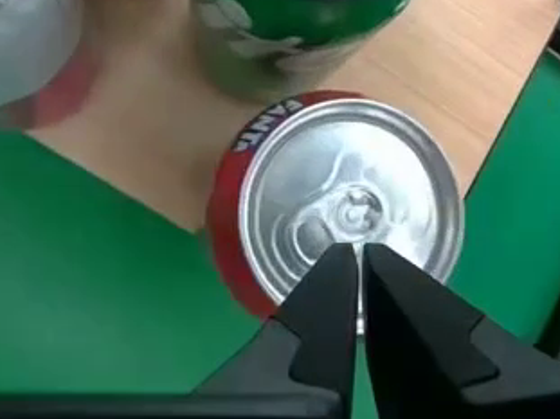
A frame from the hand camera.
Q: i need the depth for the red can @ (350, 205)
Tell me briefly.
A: In this image, the depth of the red can @ (350, 205) is roughly 0.13 metres.
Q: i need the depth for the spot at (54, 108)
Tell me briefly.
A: In this image, the depth of the spot at (54, 108) is roughly 0.22 metres.
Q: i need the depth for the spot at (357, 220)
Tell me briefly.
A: In this image, the depth of the spot at (357, 220) is roughly 0.13 metres.
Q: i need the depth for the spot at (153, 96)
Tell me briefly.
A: In this image, the depth of the spot at (153, 96) is roughly 0.24 metres.
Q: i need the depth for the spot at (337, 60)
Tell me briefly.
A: In this image, the depth of the spot at (337, 60) is roughly 0.18 metres.
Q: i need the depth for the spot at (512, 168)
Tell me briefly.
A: In this image, the depth of the spot at (512, 168) is roughly 0.32 metres.
